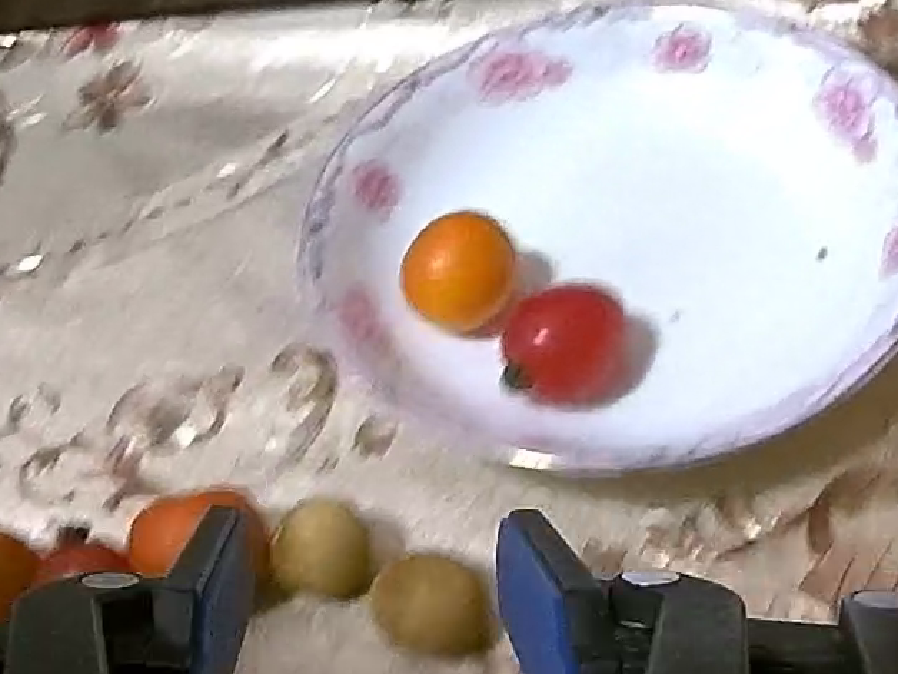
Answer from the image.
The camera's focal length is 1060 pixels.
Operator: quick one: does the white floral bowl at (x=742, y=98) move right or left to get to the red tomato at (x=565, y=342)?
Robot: Left
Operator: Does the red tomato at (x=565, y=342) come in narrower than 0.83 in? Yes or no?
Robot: No
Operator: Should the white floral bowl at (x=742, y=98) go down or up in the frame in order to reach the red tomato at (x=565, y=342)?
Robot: Down
